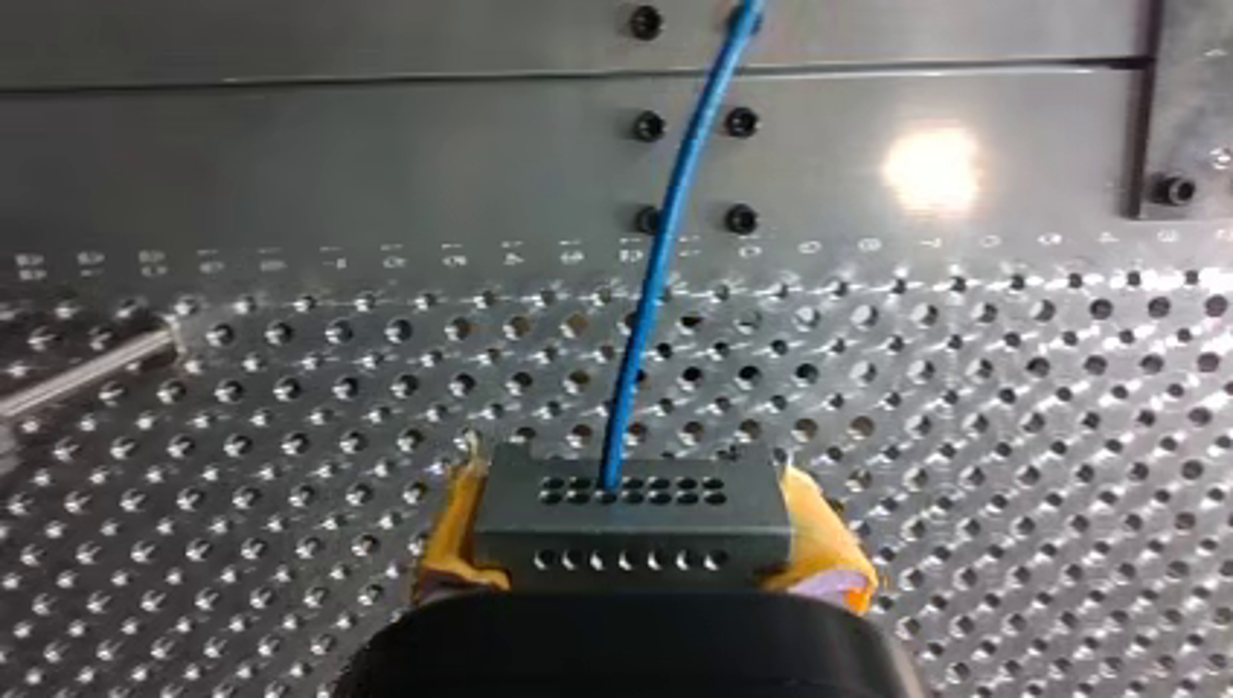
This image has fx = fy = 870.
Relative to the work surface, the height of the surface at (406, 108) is 0 mm.
